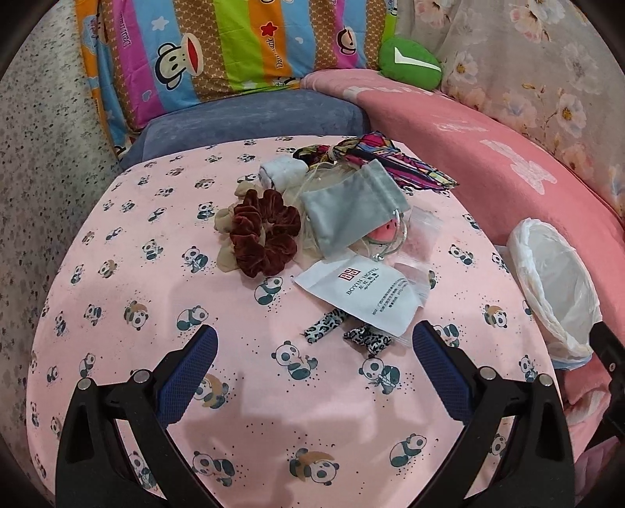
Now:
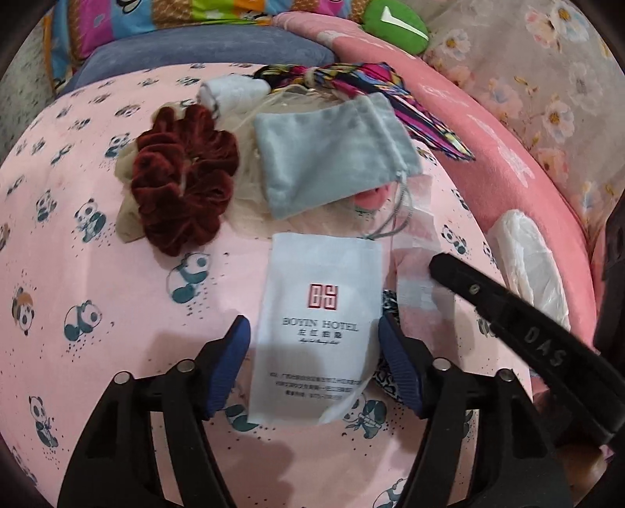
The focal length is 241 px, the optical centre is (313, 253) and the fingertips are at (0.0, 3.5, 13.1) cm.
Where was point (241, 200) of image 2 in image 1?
[304, 249]
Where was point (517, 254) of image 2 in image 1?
[525, 256]
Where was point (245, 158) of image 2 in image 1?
[303, 223]
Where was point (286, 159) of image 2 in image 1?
[327, 219]
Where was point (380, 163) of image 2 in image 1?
[381, 208]
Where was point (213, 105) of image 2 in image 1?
[271, 182]
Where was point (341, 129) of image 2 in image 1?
[356, 191]
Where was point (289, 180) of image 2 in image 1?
[330, 232]
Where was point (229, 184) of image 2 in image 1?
[295, 241]
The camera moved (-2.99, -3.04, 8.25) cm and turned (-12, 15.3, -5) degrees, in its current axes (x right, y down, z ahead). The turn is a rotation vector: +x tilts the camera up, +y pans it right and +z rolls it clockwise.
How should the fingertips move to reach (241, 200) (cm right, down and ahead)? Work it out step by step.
Same point in image 1: (304, 249)
Lens distortion: too large to triangulate
Estimated depth ≈ 14.3 cm
Right of the camera ≈ -4.5 cm
Down from the camera ≈ -3.3 cm
From the fingertips = (right, down, depth) − fingertips = (-4.5, -3.3, 14.3) − (0.0, 3.5, 13.1) = (-4.5, -6.8, 1.2) cm
Between the fingers? no
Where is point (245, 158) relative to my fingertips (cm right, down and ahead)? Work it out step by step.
Same point in image 1: (303, 223)
Lens distortion: too large to triangulate
Estimated depth ≈ 14.0 cm
Right of the camera ≈ -4.3 cm
Down from the camera ≈ -6.0 cm
From the fingertips = (right, down, depth) − fingertips = (-4.3, -6.0, 14.0) − (0.0, 3.5, 13.1) = (-4.3, -9.5, 0.9) cm
Between the fingers? no
